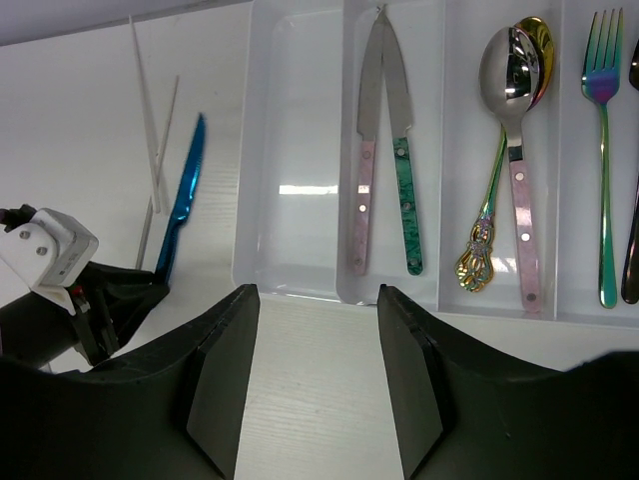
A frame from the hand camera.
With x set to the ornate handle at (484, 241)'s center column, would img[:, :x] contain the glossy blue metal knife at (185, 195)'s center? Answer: yes
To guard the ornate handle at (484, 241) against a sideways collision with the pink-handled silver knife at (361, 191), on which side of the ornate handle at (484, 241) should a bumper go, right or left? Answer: left
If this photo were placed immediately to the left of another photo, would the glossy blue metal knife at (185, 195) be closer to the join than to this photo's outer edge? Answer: no
